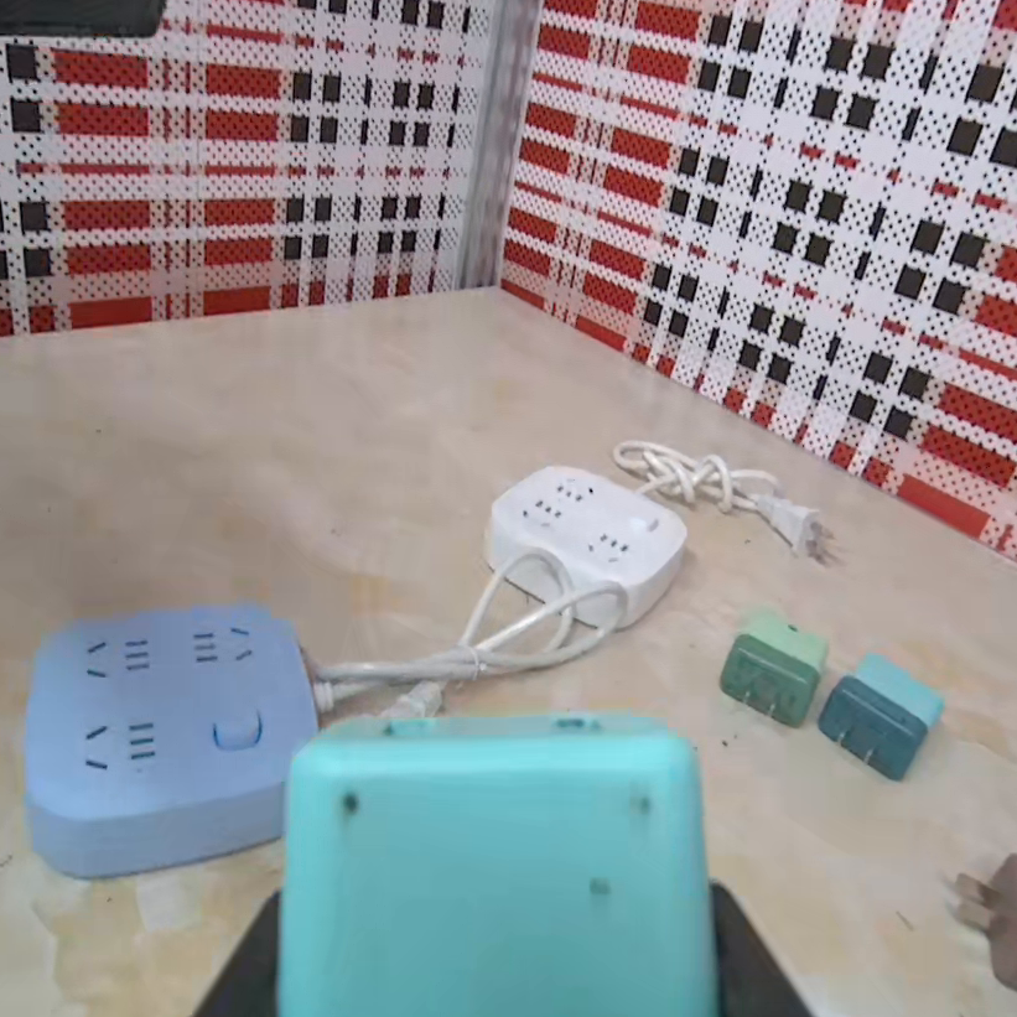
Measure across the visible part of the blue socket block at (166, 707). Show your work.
Physical size ~ 9.6 cm
Endpoints: (156, 612), (184, 865)
Apparent size = sqrt((184 - 156)**2 + (865 - 612)**2) = 255 px
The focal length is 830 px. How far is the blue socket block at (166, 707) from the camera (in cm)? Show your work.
Depth = focal length * physical size / apparent size = 830 * 9.6 / 255 = 31.2 cm
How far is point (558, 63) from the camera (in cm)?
83.9
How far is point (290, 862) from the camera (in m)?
0.078
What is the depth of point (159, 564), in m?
0.418
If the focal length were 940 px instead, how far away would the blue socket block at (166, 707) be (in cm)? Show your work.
Depth = focal length * physical size / apparent size = 940 * 9.6 / 255 = 35.4 cm
